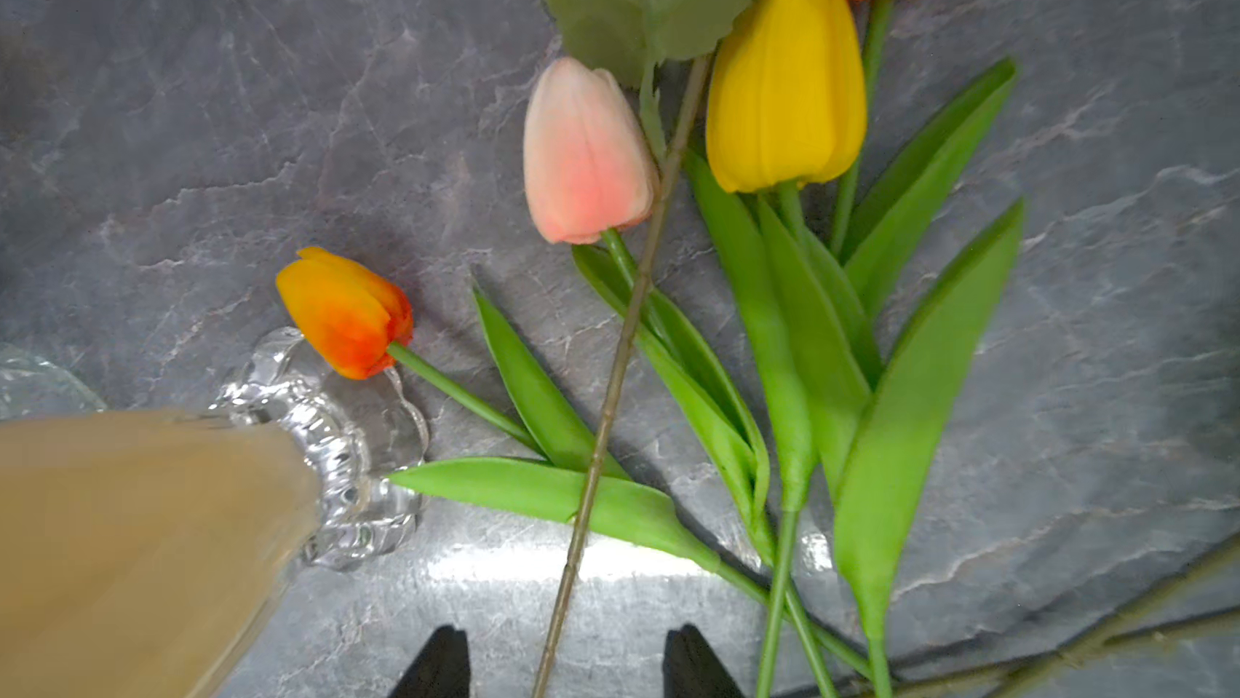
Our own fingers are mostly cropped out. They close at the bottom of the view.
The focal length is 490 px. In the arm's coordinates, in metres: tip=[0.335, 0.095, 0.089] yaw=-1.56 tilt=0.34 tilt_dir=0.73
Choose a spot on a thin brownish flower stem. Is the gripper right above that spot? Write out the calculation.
Thin brownish flower stem: pixel (605, 438)
Spot straight below the gripper: (610, 504)
Offset right in the picture ≈ -0.001 m
Offset up in the picture ≈ 0.023 m
Picture right, in the arm's axes = (cos(yaw), sin(yaw)) = (cos(-1.56), sin(-1.56)) = (0.011, -1.000)
Picture up, in the arm's axes = (-sin(yaw), cos(yaw)) = (1.000, 0.011)
Move = offset right * picture right + offset up * picture up = -0.001 * (0.011, -1.000) + 0.023 * (1.000, 0.011) = (0.023, 0.001) m
New position = tip + move = (0.335, 0.095) + (0.023, 0.001) = (0.358, 0.096) m
Distance to move = sqrt(0.023^2 + 0.001^2) = 0.023 m
Lined up (within 0.02 m)? 0.023 >= 0.02, so no
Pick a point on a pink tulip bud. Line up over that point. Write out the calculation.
Pink tulip bud: pixel (583, 158)
Spot straight below the gripper: (610, 504)
Offset right in the picture ≈ -0.007 m
Offset up in the picture ≈ 0.095 m
Picture right, in the arm's axes = (cos(yaw), sin(yaw)) = (cos(-1.56), sin(-1.56)) = (0.011, -1.000)
Picture up, in the arm's axes = (-sin(yaw), cos(yaw)) = (1.000, 0.011)
Move = offset right * picture right + offset up * picture up = -0.007 * (0.011, -1.000) + 0.095 * (1.000, 0.011) = (0.095, 0.008) m
New position = tip + move = (0.335, 0.095) + (0.095, 0.008) = (0.430, 0.103) m
Distance to move = sqrt(0.095^2 + 0.008^2) = 0.095 m
Lined up already (within 0.02 m)? 0.095 >= 0.02, so no
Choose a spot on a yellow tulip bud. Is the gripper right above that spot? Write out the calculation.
Yellow tulip bud: pixel (787, 81)
Spot straight below the gripper: (610, 504)
Offset right in the picture ≈ 0.039 m
Offset up in the picture ≈ 0.107 m
Picture right, in the arm's axes = (cos(yaw), sin(yaw)) = (cos(-1.56), sin(-1.56)) = (0.011, -1.000)
Picture up, in the arm's axes = (-sin(yaw), cos(yaw)) = (1.000, 0.011)
Move = offset right * picture right + offset up * picture up = 0.039 * (0.011, -1.000) + 0.107 * (1.000, 0.011) = (0.107, -0.038) m
New position = tip + move = (0.335, 0.095) + (0.107, -0.038) = (0.442, 0.057) m
Distance to move = sqrt(0.107^2 + (-0.038)^2) = 0.114 m
Lined up (within 0.02 m)? 0.114 >= 0.02, so no
